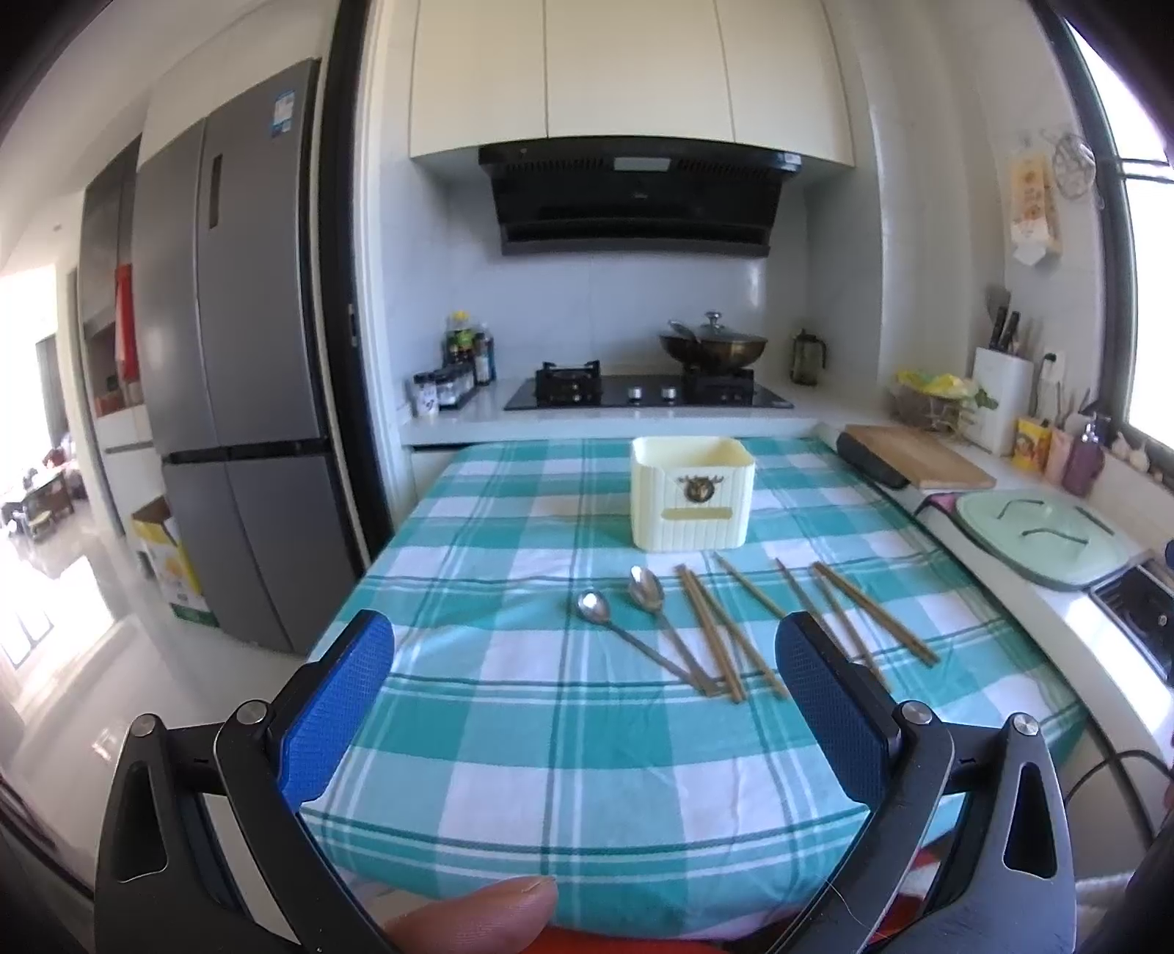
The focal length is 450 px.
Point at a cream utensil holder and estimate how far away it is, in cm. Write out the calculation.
Location: (690, 485)
Endpoints: (631, 494), (751, 494)
Size in the image = 751 - 631 = 120 px
True size ≈ 16.1 cm
Distance from the camera = focal length × true size / size in the image = 450 × 16.1 / 120 = 60.4 cm
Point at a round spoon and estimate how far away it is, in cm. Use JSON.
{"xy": [646, 591], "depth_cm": 50.6}
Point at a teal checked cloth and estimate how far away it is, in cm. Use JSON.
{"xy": [519, 740], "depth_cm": 33.8}
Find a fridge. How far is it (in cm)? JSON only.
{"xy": [230, 372], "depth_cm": 92.0}
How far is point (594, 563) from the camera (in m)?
0.59
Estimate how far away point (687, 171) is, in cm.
106.5
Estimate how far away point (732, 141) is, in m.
0.90
